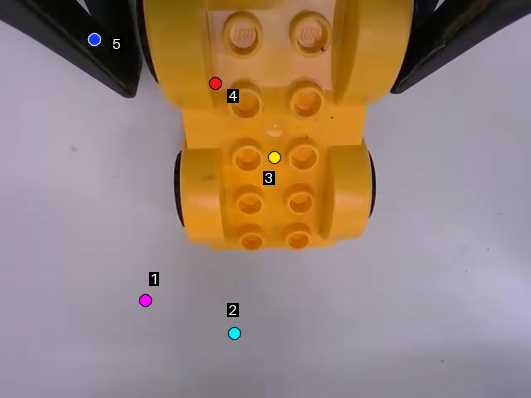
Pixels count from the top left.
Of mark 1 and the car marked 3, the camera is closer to the car marked 3.
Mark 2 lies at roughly 18 centimetres from the camera.
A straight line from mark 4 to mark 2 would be 15 centimetres long.
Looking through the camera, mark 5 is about 7 centimetres away.
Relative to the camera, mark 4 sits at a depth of 8 centimetres.
